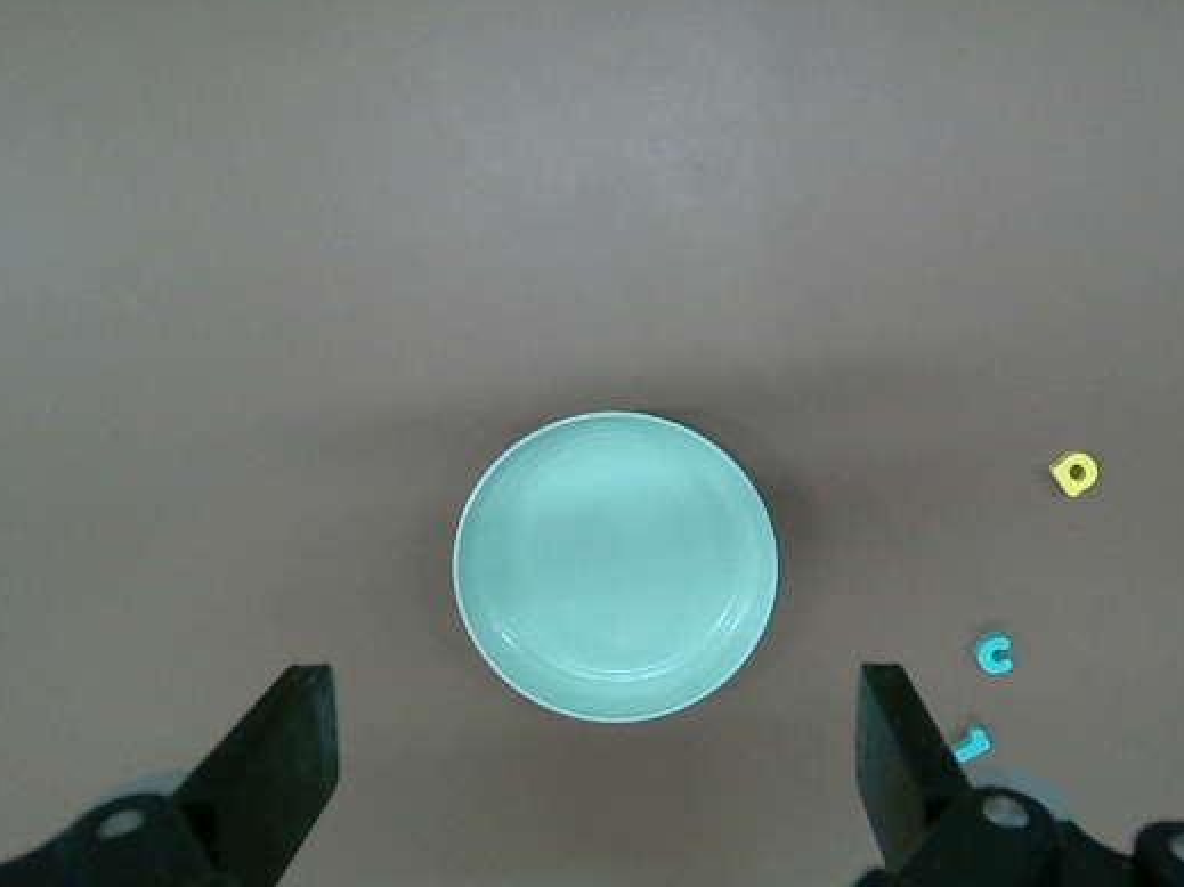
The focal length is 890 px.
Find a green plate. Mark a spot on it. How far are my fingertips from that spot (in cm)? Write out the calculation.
Where the fingertips would meet: at (599, 683), depth ~ 16.4 cm
Green plate: at (614, 539), depth ~ 55.7 cm
Forward = object depth - fingertip depth = 55.7 - 16.4 = 39.3 cm
Right of the fingertips ~ -1.5 cm
Down from the fingertips ~ 5.7 cm
Straight-line distance = sqrt(forward**2 + right**2 + down**2) = sqrt(39.3**2 + (-1.5)**2 + 5.7**2) = 39.7 cm
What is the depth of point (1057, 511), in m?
0.56
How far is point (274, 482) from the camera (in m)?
0.56
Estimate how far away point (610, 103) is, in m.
0.53
